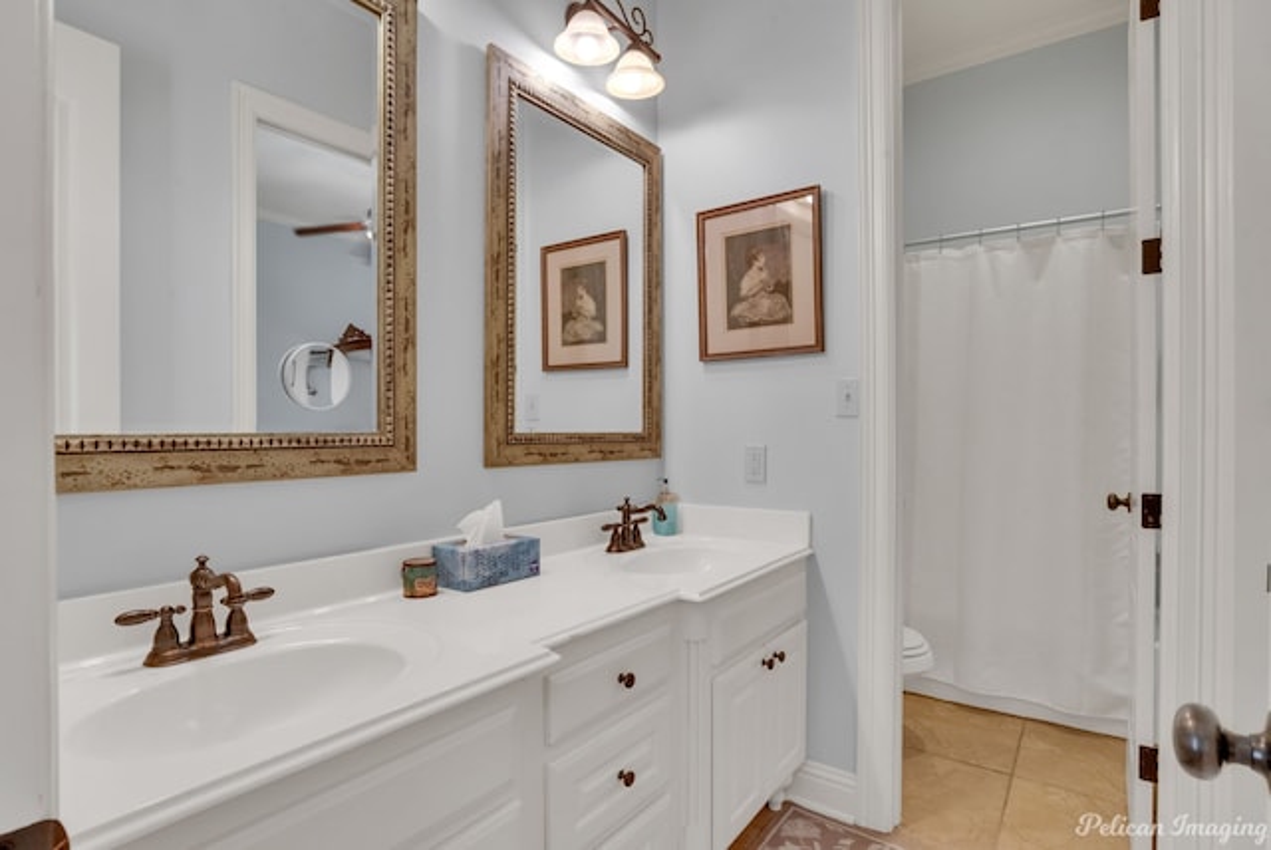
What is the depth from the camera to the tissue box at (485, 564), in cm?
140.4
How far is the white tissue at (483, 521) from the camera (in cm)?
146.3
